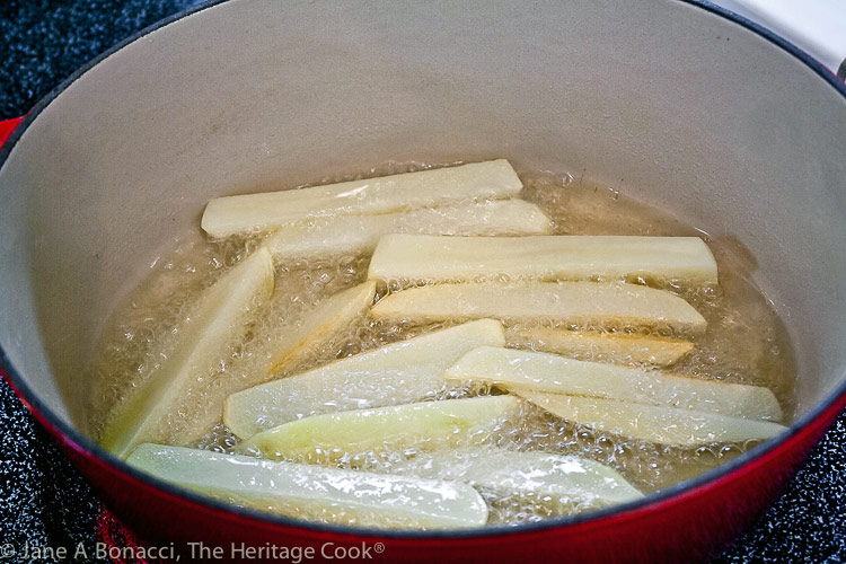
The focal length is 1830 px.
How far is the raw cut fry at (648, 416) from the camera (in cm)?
50.5
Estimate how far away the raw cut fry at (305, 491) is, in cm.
47.6
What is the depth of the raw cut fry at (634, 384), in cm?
51.3
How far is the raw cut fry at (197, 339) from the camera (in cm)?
53.4
